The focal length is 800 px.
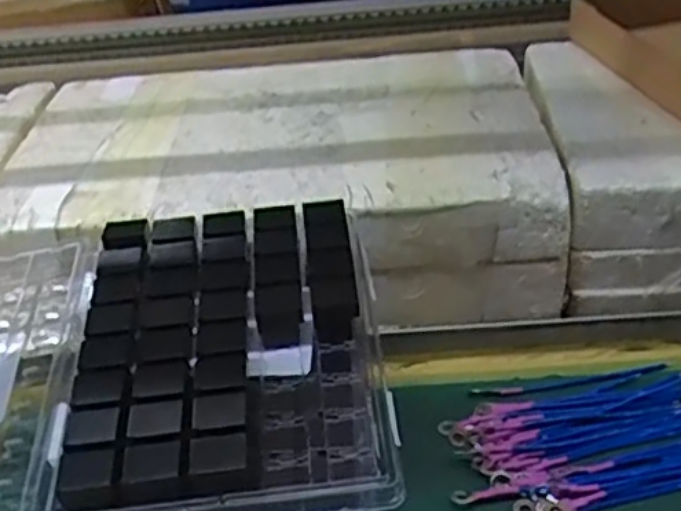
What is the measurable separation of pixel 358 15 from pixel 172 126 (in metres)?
0.609

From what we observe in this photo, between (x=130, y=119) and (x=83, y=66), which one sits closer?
(x=130, y=119)

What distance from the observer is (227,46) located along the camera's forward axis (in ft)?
4.030

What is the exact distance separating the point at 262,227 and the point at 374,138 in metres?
0.186

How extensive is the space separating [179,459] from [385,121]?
1.281 ft

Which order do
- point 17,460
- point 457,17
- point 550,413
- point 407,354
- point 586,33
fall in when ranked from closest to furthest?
point 17,460 < point 550,413 < point 407,354 < point 586,33 < point 457,17

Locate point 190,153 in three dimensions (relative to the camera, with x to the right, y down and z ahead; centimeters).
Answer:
(-12.8, -8.7, 67.8)

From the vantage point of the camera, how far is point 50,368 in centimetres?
45.5

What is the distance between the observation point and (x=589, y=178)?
0.608 m

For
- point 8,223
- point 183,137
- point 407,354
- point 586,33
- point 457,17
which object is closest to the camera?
point 407,354

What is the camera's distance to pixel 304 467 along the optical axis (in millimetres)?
401

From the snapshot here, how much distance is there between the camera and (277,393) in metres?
0.441

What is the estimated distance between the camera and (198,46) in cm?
123.2

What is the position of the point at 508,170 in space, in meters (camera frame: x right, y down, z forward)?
(0.124, -0.063, 0.594)

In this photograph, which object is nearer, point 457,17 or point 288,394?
point 288,394

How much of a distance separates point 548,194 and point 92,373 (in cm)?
34.0

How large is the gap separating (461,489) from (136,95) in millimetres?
521

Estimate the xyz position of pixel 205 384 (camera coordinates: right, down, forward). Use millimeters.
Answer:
(-70, 67, 410)

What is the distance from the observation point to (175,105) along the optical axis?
751 millimetres

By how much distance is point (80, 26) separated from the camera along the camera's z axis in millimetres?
1263

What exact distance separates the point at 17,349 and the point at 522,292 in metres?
0.369

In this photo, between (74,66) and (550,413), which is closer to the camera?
(550,413)

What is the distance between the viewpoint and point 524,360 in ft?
1.704
